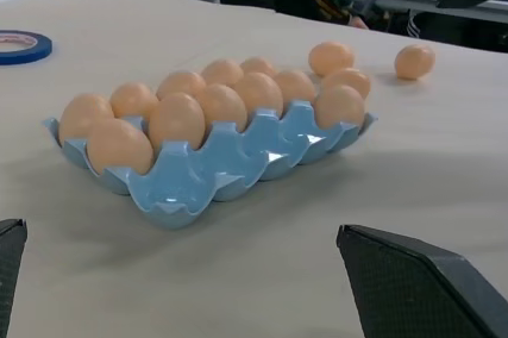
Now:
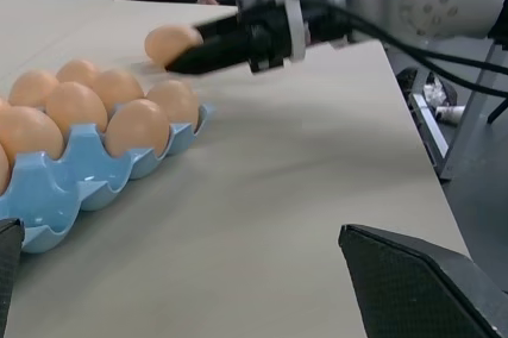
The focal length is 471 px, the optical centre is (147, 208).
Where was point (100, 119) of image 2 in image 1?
[278, 108]
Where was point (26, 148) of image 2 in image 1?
[222, 117]
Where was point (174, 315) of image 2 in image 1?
[330, 271]
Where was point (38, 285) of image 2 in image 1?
[216, 225]
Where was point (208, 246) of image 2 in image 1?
hidden
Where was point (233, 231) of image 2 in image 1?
[384, 222]
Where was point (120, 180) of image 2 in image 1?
[295, 158]
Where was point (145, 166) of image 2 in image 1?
[315, 152]
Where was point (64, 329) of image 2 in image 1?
[239, 260]
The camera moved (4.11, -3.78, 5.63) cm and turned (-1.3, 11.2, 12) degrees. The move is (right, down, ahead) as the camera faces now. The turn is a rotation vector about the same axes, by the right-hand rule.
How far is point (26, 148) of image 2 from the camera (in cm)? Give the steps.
Match in image 1: (222, 117)
Lens distortion: small
With the camera's turn undone = (222, 117) rotated by (1.3, -11.2, -12) degrees = (109, 103)
Disparity in x = 109 - 26 = 83 px
Pixels from centre = 109 - 147 = -38 px
Depth = (focal length * move right - pixels from centre * move ahead) / disparity = (471 * 4.11 - (-38) * 5.63) / 83 = (1935.81 - (-213.94)) / 83 = 2149.75 / 83 = 25.9 cm
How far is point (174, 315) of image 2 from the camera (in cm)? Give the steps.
Match in image 1: (330, 271)
Lens distortion: small
With the camera's turn undone = (330, 271) rotated by (1.3, -11.2, -12) degrees = (238, 229)
Disparity in y = 229 - 315 = -86 px
Pixels from centre = 229 - 208 = 21 px
Depth = (focal length * move down - pixels from centre * move ahead) / disparity = (471 * (-3.78) - 21 * 5.63) / (-86) = (-1780.38 - 118.23) / (-86) = -1898.61 / (-86) = 22.1 cm
